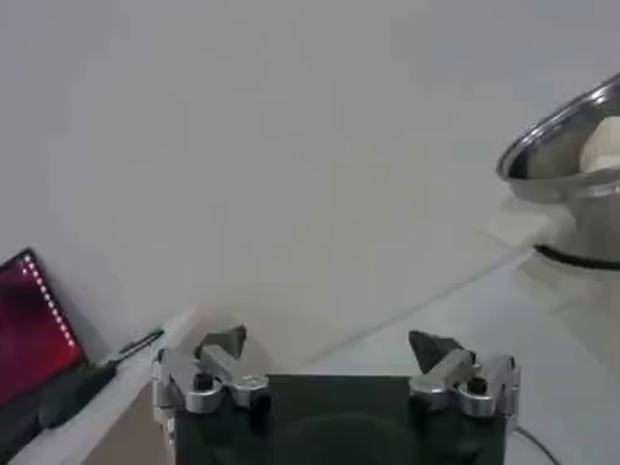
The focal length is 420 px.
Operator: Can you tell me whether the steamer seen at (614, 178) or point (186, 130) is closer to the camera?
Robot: The steamer seen at (614, 178) is the nearer one.
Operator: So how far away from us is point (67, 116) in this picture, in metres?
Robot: It's about 0.742 m away.
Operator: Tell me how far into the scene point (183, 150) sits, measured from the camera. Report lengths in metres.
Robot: 0.726 m, roughly.
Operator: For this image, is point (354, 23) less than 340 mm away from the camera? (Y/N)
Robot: N
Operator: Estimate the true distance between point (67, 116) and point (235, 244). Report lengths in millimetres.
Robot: Roughly 379 mm in a straight line.
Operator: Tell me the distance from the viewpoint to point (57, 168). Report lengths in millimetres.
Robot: Around 768 mm.
